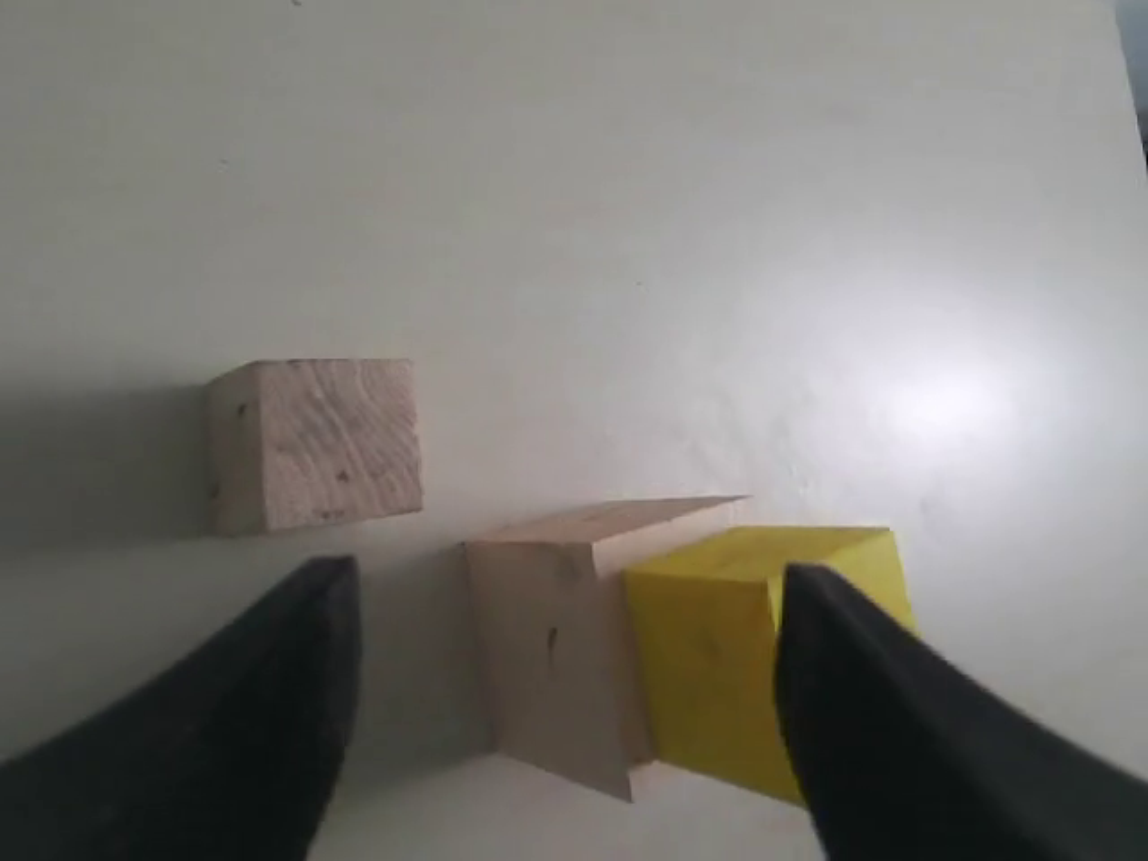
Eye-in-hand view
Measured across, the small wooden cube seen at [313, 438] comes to 6.6 cm.
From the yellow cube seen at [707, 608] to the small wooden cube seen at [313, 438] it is 12.5 cm.
